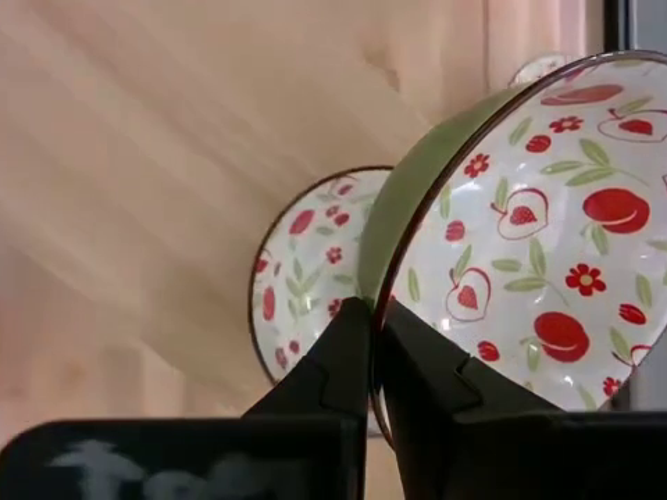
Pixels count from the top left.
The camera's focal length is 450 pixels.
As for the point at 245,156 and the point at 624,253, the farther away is the point at 245,156.
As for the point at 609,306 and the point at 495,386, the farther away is the point at 609,306.
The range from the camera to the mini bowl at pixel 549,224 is 6.3 inches.
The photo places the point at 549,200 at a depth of 6.2 inches.
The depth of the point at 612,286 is 6.2 inches.
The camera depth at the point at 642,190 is 5.8 inches.
